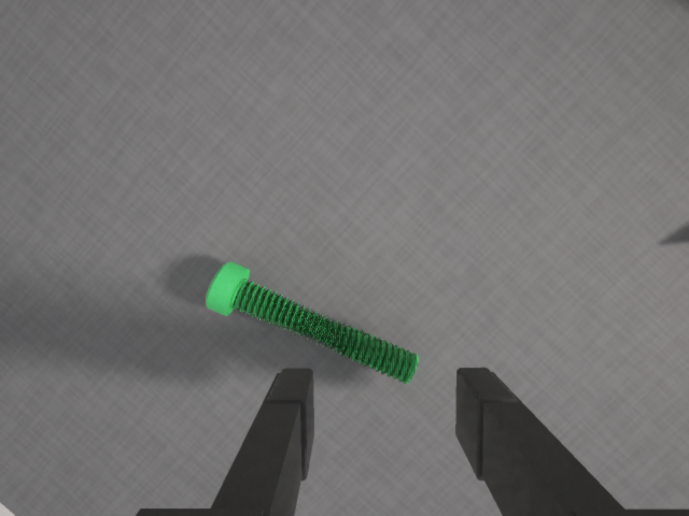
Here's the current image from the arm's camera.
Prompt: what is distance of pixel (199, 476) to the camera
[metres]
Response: about 0.158 m

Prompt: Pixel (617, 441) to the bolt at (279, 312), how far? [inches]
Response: about 5.4 in

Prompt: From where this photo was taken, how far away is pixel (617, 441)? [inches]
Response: about 5.9 in

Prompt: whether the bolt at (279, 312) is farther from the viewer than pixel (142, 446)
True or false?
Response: false

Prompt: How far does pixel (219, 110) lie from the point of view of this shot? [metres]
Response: about 0.144 m

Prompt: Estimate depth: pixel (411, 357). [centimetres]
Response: about 13.9 cm

